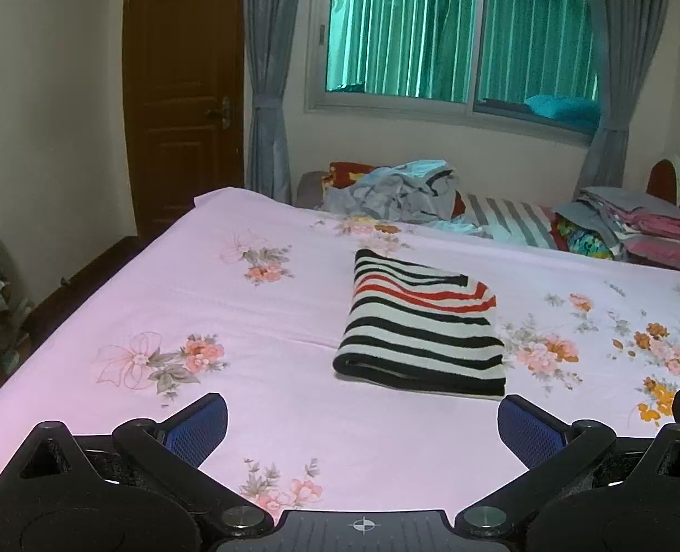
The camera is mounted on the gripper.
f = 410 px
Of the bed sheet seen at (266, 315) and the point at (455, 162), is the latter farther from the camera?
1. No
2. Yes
2.

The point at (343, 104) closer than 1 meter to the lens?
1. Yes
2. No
2.

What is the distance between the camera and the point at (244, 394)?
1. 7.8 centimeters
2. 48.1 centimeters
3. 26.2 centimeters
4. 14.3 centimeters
2.

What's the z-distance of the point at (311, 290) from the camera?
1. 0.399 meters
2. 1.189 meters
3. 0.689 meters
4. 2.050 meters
3.

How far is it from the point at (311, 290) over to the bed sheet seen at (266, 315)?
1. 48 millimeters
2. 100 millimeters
2.

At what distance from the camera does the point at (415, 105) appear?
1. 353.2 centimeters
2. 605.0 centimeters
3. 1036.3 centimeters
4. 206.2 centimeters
4.

